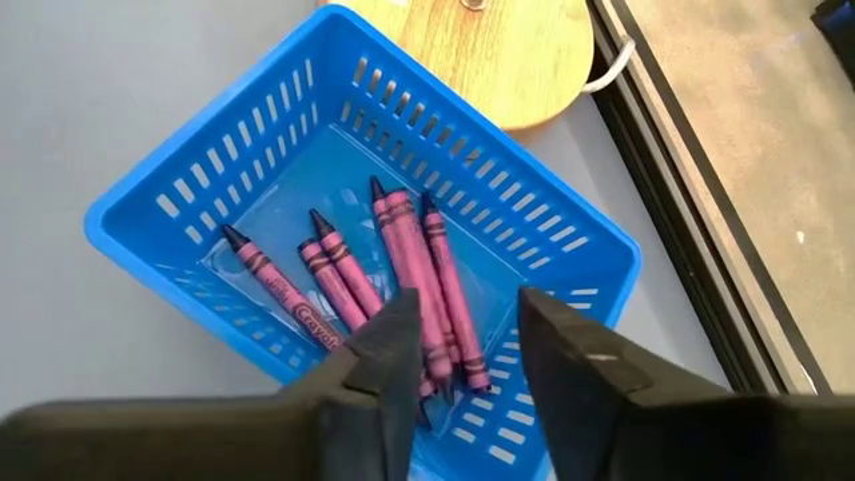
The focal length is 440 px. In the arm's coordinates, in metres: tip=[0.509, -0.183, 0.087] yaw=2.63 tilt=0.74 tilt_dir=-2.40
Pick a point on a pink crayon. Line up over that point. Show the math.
Pink crayon: at (271, 278)
Going straight down, the gripper lands at: (395, 343)
Error right in the picture ≈ -0.053 m
Error up in the picture ≈ 0.022 m
Picture right, in the arm's axes = (cos(yaw), sin(yaw)) = (cos(2.63), sin(2.63)) = (-0.872, 0.490)
Picture up, in the arm's axes = (-sin(yaw), cos(yaw)) = (-0.490, -0.872)
Move = error right × picture right + error up × picture up = -0.053 × (-0.872, 0.490) + 0.022 × (-0.490, -0.872) = (0.035, -0.045) m
New position = tip + move = (0.509, -0.183) + (0.035, -0.045) = (0.544, -0.228) m
Length of the move = √(0.035² + (-0.045)²) = 0.057 m
Already lined up (within 0.02 m)? 0.057 ≥ 0.02, so no
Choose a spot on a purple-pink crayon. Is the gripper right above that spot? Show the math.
Purple-pink crayon: at (434, 225)
Going straight down, the gripper lands at: (395, 343)
Error right in the picture ≈ 0.013 m
Error up in the picture ≈ 0.051 m
Picture right, in the arm's axes = (cos(yaw), sin(yaw)) = (cos(2.63), sin(2.63)) = (-0.872, 0.490)
Picture up, in the arm's axes = (-sin(yaw), cos(yaw)) = (-0.490, -0.872)
Move = error right × picture right + error up × picture up = 0.013 × (-0.872, 0.490) + 0.051 × (-0.490, -0.872) = (-0.036, -0.038) m
New position = tip + move = (0.509, -0.183) + (-0.036, -0.038) = (0.473, -0.221) m
Length of the move = √((-0.036)² + (-0.038)²) = 0.052 m
Lined up (within 0.02 m)? 0.052 ≥ 0.02, so no
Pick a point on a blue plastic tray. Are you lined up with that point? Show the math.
Blue plastic tray: at (337, 115)
Going straight down, the gripper lands at: (395, 343)
Error right in the picture ≈ -0.033 m
Error up in the picture ≈ 0.098 m
Picture right, in the arm's axes = (cos(yaw), sin(yaw)) = (cos(2.63), sin(2.63)) = (-0.872, 0.490)
Picture up, in the arm's axes = (-sin(yaw), cos(yaw)) = (-0.490, -0.872)
Move = error right × picture right + error up × picture up = -0.033 × (-0.872, 0.490) + 0.098 × (-0.490, -0.872) = (-0.019, -0.102) m
New position = tip + move = (0.509, -0.183) + (-0.019, -0.102) = (0.490, -0.285) m
Length of the move = √((-0.019)² + (-0.102)²) = 0.104 m
Lined up (within 0.02 m)? 0.104 ≥ 0.02, so no
